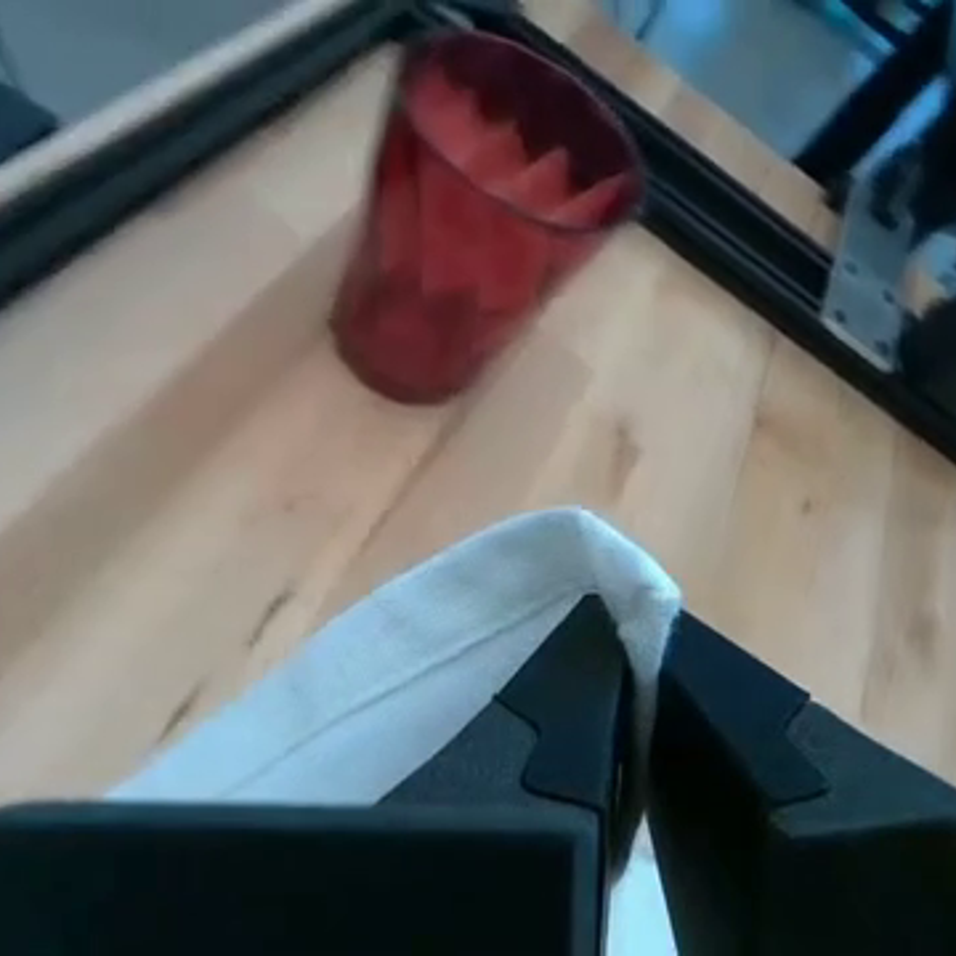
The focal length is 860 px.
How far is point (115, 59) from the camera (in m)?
1.404
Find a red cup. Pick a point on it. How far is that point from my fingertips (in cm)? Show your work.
Where the fingertips would meet: at (626, 637), depth ≈ 11.0 cm
Red cup: at (505, 160), depth ≈ 31.2 cm
Ahead = object depth - fingertip depth = 31.2 - 11.0 = 20.2 cm
Right of the fingertips ≈ -2.5 cm
Down from the fingertips ≈ -13.8 cm
Total distance = √(ahead² + right² + down²) = √(20.2² + (-2.5)² + (-13.8)²) = 24.6 cm
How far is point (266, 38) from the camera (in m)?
0.391
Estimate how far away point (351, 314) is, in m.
0.321
